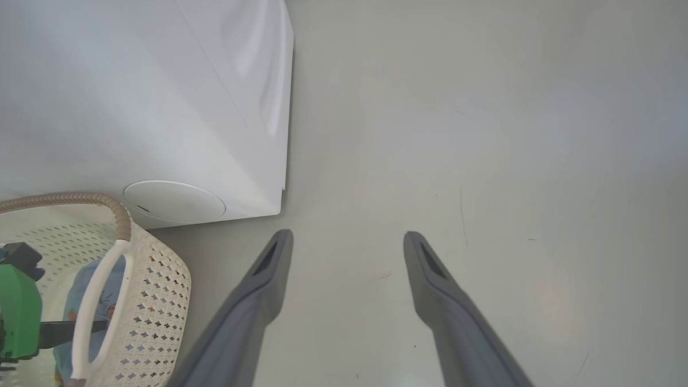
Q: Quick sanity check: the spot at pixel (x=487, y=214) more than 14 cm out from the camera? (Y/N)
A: Y.
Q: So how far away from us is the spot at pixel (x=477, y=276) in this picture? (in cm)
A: 30
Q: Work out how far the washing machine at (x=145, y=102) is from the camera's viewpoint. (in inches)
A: 8
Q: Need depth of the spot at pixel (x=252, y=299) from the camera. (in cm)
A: 7
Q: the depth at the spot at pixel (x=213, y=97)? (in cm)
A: 22
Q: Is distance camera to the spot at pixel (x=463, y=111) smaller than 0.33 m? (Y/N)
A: N.
